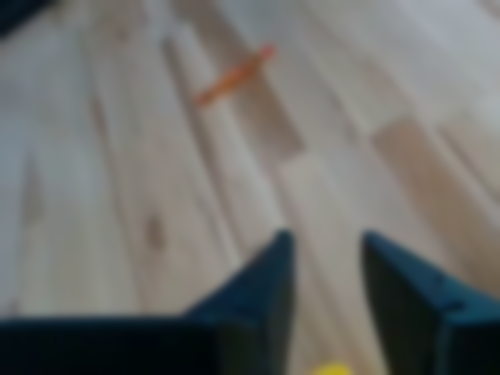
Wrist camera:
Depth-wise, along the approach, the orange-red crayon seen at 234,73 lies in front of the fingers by 24.9 centimeters.
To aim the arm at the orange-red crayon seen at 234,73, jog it 7.5 centimeters to the left and 4.4 centimeters up.
